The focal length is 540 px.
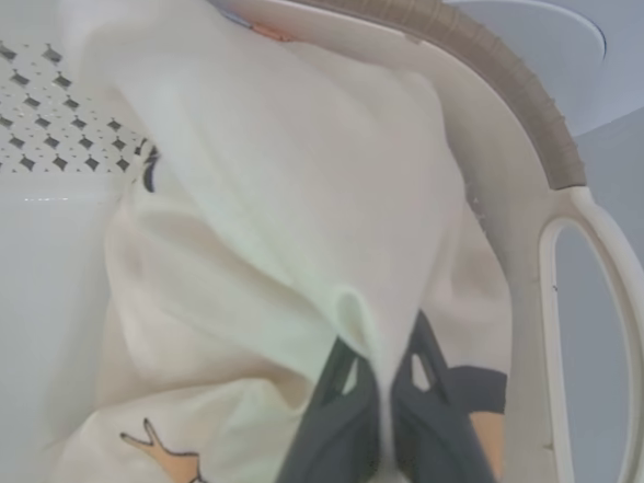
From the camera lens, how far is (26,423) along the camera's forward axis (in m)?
0.252

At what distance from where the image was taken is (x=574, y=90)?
0.786 feet

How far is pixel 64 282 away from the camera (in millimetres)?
260

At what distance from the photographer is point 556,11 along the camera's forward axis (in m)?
0.172

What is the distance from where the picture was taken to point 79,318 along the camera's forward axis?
0.261m

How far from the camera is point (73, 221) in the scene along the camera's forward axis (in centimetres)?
25.8

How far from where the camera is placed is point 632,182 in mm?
358
